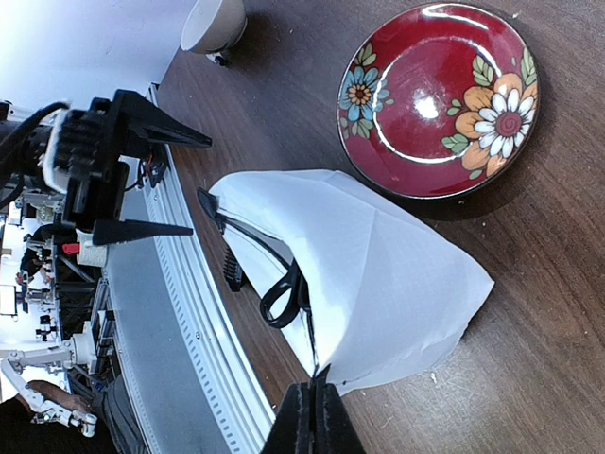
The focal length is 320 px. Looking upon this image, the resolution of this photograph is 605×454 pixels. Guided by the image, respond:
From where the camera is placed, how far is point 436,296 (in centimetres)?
13.1

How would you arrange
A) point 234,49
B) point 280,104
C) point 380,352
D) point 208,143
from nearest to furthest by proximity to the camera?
point 380,352, point 208,143, point 280,104, point 234,49

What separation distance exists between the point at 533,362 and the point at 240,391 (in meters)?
0.314

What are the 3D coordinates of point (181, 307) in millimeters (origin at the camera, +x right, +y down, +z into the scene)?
(-188, 125, 446)

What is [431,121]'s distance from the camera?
0.688 feet

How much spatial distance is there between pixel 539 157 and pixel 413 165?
8.9cm

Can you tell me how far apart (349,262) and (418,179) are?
0.118 m

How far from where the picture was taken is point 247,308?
34.5cm

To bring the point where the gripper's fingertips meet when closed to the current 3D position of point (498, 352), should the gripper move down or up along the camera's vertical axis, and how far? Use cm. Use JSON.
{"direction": "down", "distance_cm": 2.8}

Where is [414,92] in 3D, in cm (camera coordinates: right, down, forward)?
(8.1, -10.0, 22.0)

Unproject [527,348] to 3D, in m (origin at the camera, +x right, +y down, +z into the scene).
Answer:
(0.138, 0.078, 0.158)

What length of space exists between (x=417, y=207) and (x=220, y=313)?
0.276 m

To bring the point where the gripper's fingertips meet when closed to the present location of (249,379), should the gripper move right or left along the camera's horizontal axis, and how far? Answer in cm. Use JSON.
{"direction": "left", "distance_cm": 6.8}

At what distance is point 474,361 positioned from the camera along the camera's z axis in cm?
18.1

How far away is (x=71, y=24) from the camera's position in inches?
18.33

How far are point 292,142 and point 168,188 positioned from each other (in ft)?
0.994

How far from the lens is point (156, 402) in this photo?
523 millimetres

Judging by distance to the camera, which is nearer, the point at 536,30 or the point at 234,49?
the point at 536,30

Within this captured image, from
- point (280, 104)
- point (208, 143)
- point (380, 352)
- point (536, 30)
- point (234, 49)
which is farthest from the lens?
point (234, 49)

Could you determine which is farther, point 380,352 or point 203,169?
point 203,169

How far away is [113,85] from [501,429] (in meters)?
0.908

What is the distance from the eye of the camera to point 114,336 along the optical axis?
744 mm

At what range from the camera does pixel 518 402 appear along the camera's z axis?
6.09 inches

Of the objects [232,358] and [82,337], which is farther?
[82,337]

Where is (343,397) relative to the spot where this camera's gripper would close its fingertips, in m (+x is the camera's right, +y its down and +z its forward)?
(0.030, 0.094, 0.156)

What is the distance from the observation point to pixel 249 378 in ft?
1.098

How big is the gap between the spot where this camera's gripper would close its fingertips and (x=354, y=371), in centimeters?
2.0
